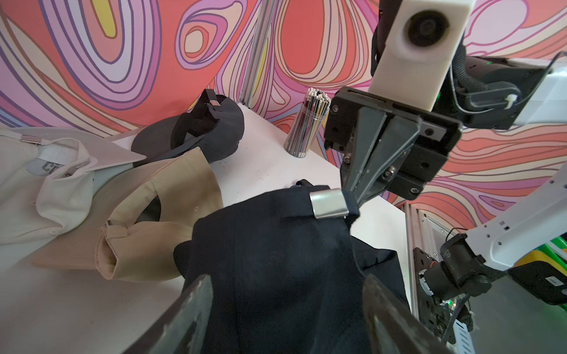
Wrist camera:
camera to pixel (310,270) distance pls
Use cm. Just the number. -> 10.6
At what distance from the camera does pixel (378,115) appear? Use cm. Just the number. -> 15.1
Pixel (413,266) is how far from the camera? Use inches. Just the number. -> 19.8
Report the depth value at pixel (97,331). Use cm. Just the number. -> 22.7
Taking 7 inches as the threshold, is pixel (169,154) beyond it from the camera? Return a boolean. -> true
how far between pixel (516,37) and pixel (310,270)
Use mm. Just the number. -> 717
